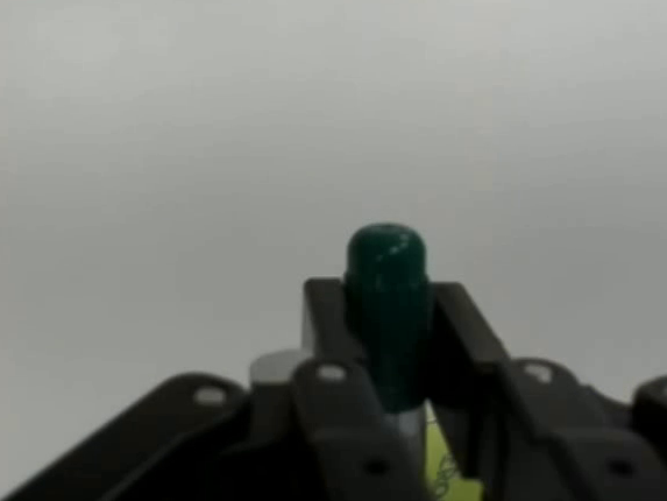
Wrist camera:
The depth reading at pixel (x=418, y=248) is 159 mm.
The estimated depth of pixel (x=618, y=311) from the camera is 377 mm.
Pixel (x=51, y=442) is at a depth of 292 mm.
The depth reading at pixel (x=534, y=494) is 114 mm.
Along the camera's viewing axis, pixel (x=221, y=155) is 326 mm out.
